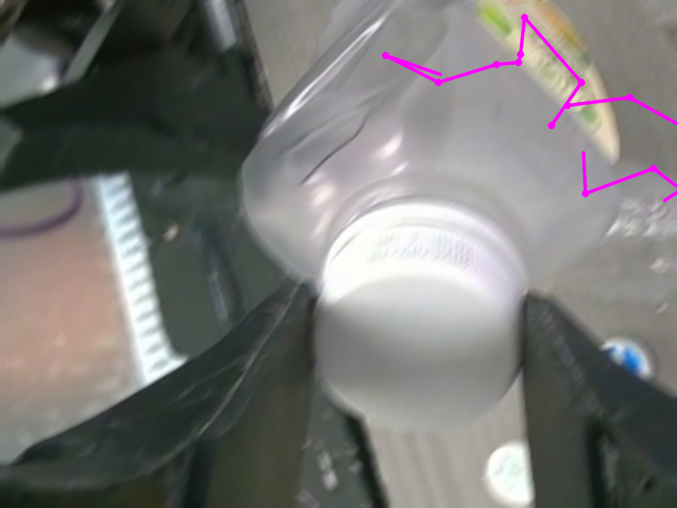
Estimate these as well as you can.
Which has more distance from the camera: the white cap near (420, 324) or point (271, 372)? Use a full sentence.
Of the pair point (271, 372) and the white cap near (420, 324), the one farther out is the white cap near (420, 324).

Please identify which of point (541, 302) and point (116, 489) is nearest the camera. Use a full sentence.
In the depth comparison of point (541, 302) and point (116, 489), the closer one is point (116, 489).

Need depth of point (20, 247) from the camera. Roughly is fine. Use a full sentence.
Relative to the camera, point (20, 247) sits at a depth of 57 centimeters.

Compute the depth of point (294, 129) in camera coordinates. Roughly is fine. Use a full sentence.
In camera coordinates, point (294, 129) has a depth of 19 centimeters.

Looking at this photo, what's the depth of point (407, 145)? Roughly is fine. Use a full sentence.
The camera's distance to point (407, 145) comes out to 16 centimeters.

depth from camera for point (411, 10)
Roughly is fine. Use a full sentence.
The estimated depth of point (411, 10) from the camera is 18 centimeters.

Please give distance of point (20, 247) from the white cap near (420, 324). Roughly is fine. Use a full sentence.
distance from point (20, 247) to the white cap near (420, 324) is roughly 49 centimeters

